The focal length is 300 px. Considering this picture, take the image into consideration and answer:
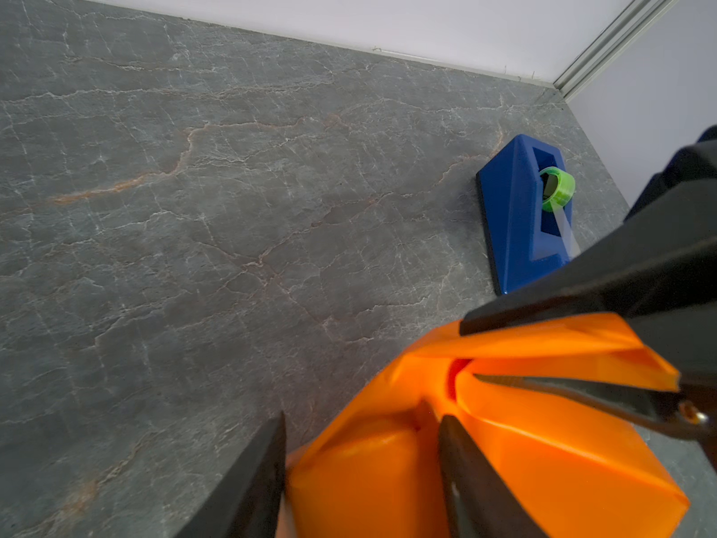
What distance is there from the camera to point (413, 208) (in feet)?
1.022

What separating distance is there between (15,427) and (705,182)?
0.982 ft

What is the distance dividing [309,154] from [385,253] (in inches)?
4.52

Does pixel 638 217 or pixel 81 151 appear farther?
pixel 81 151

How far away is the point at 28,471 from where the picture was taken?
0.492 ft

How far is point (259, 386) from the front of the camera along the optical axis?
20.1 cm

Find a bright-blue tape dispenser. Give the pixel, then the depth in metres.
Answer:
(520, 210), 0.299 metres

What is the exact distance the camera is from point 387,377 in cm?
8.7

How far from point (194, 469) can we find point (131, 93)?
0.268 metres

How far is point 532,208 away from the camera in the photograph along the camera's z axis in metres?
0.288

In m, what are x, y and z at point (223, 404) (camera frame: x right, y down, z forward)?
(-0.085, 0.079, 0.190)

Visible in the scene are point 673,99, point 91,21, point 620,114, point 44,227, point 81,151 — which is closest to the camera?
point 44,227

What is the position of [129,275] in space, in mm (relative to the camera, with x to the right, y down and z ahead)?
(-151, 4, 197)

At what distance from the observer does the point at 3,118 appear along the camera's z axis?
20.3 centimetres

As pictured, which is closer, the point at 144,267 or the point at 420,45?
the point at 144,267

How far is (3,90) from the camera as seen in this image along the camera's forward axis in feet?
0.687

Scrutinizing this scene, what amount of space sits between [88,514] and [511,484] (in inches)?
7.84

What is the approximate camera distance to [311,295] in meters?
0.238
